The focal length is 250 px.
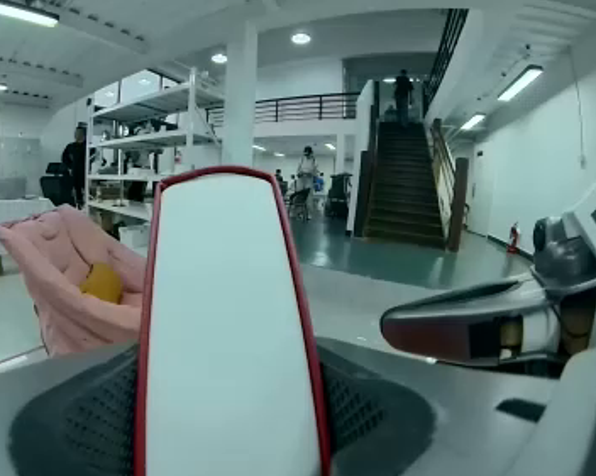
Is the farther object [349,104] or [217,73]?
[349,104]

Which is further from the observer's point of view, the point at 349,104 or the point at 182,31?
the point at 349,104

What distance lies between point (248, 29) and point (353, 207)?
2.806 meters

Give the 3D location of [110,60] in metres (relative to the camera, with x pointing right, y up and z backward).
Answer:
(-2.657, 2.731, -2.614)

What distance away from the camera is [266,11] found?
74.65 inches

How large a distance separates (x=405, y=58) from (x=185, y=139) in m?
6.904

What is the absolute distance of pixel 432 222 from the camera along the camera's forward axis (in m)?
4.076

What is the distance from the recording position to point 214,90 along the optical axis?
2.076 meters

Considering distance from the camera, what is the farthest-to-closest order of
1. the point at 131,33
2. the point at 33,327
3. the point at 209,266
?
the point at 131,33
the point at 33,327
the point at 209,266

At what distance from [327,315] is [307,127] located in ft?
20.545

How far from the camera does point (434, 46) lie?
17.969 feet

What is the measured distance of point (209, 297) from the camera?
76mm

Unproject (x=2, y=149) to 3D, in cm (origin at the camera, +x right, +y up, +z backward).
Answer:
(-542.1, 163.1, -256.0)

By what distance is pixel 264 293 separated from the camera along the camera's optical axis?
0.259 ft

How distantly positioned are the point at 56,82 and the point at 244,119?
12.164 feet

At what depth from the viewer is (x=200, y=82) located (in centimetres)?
188.0

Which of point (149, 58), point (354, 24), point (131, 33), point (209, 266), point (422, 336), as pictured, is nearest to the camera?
point (209, 266)

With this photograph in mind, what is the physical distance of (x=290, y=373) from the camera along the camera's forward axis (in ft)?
0.239

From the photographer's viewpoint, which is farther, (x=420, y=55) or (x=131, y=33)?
(x=420, y=55)

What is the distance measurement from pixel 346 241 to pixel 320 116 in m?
5.037

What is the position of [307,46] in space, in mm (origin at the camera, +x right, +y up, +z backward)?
(531, 5130, -6028)

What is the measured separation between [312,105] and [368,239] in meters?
5.084

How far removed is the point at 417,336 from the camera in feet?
0.526
